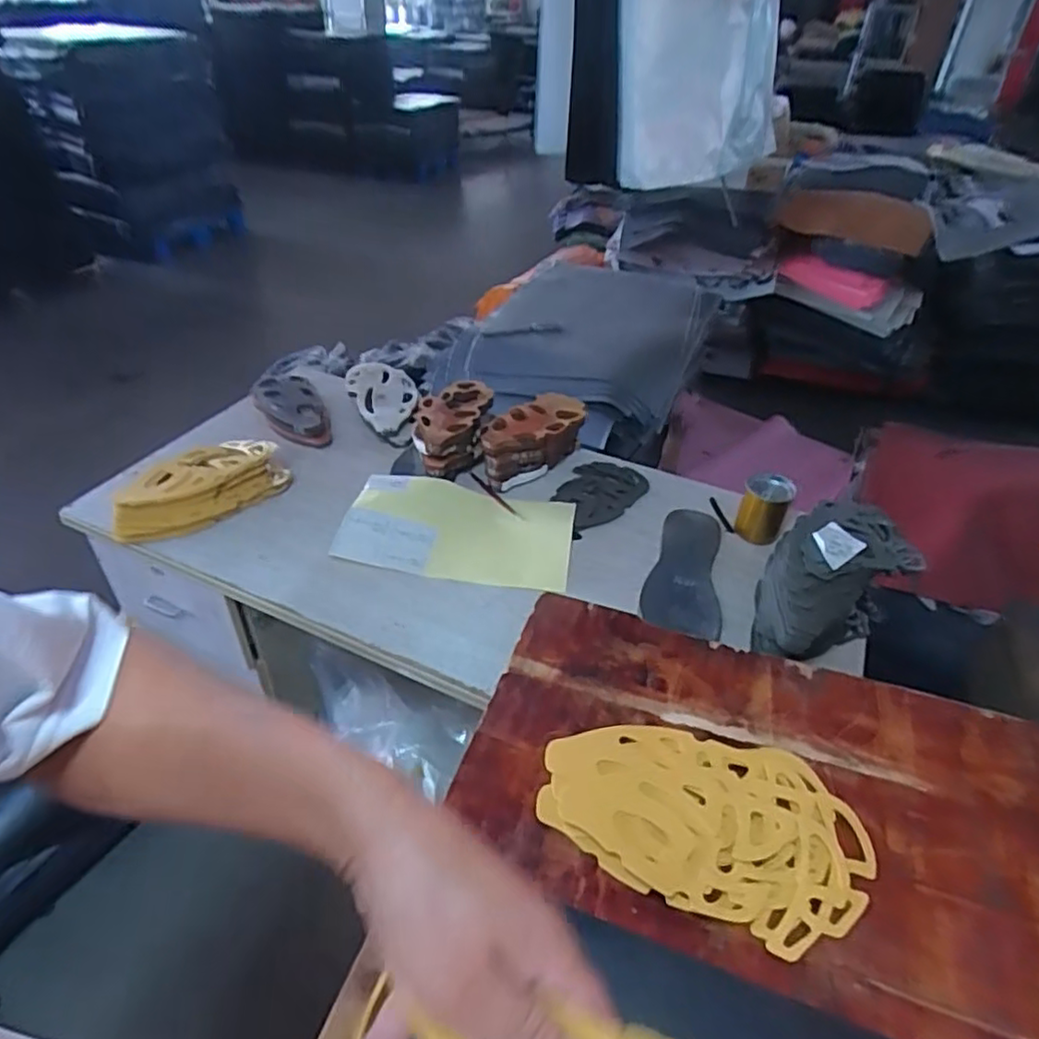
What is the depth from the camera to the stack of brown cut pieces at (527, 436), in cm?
112.6
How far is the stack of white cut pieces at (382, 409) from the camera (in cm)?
124.0
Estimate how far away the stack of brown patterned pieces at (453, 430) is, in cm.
113.4
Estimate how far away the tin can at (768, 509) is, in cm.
100.2
